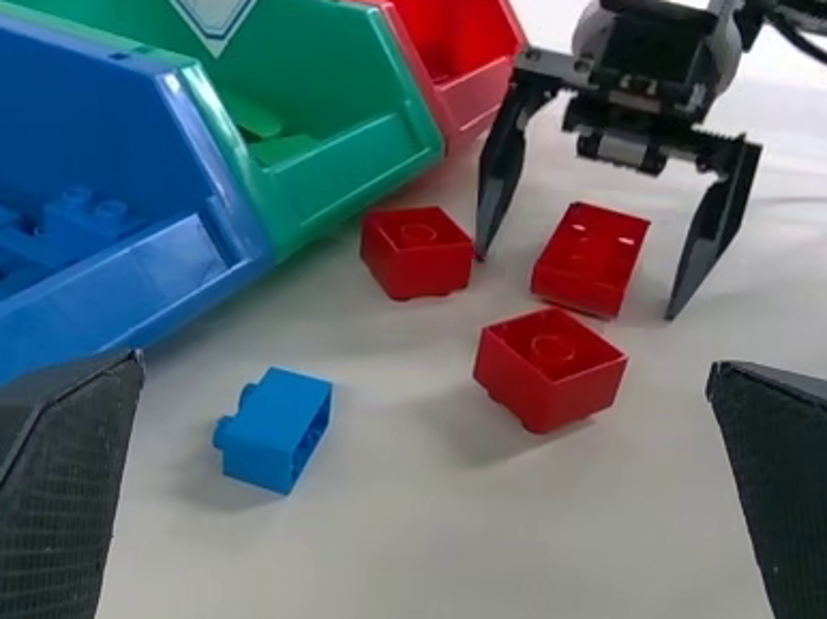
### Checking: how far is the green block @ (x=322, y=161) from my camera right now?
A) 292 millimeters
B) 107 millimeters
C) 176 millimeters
A)

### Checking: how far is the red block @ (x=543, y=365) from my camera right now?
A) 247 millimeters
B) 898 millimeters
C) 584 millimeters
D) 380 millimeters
A)

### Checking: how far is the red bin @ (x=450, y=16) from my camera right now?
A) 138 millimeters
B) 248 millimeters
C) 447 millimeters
C)

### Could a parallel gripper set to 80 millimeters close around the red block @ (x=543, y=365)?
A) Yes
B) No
A)

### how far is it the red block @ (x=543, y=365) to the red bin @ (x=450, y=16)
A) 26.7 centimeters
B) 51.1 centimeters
A)

